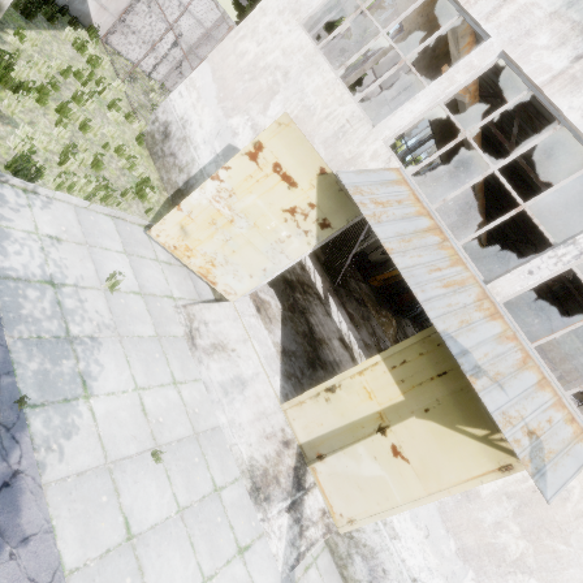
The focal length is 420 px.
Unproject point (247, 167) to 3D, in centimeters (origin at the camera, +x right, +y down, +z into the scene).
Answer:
(-90, -246, 821)

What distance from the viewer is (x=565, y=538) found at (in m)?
7.45

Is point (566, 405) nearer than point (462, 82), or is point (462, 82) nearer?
point (566, 405)

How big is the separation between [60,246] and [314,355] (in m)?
8.39

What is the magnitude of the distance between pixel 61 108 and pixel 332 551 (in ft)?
37.7

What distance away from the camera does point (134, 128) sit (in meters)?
12.3

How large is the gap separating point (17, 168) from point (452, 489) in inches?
388

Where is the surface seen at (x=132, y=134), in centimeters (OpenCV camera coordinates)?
(-477, -465, 1188)

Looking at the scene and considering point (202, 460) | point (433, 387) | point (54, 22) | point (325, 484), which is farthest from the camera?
point (54, 22)

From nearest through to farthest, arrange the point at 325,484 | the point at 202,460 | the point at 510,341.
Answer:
the point at 202,460
the point at 510,341
the point at 325,484

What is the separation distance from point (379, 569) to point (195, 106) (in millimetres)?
12050

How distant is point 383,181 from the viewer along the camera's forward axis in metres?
8.46

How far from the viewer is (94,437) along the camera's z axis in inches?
220

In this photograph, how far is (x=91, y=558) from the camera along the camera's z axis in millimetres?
4728

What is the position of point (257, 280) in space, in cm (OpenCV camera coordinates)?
(-89, -27, 1010)

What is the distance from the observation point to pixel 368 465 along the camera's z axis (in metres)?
8.78

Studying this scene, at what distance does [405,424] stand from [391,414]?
320 millimetres

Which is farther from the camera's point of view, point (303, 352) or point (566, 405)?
point (303, 352)

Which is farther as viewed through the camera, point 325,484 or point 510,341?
point 325,484

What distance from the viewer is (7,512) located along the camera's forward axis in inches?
166

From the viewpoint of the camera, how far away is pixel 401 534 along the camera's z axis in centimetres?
843

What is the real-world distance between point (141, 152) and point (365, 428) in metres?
9.52

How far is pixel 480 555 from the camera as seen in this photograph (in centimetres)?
789
